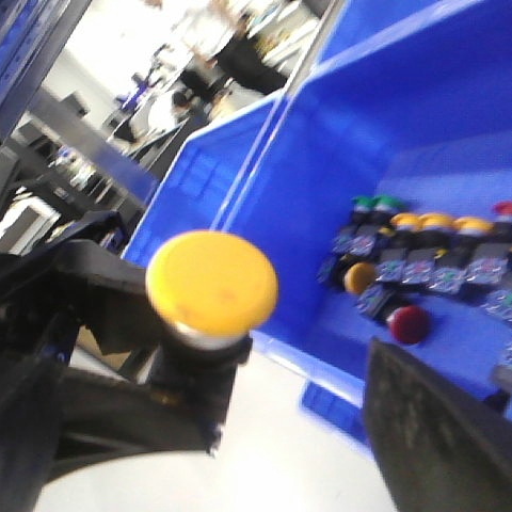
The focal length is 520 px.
Prompt: What's the vertical misalignment between the gripper heading and the yellow button at (x=211, y=283), seen in the wrist cam (cm)? Number only. Positive means down.
Response: -1.0

Prompt: Along the approach axis, how far is the yellow button at (x=211, y=283) ahead of the jaws (cm)? Number only.
Response: 3.3

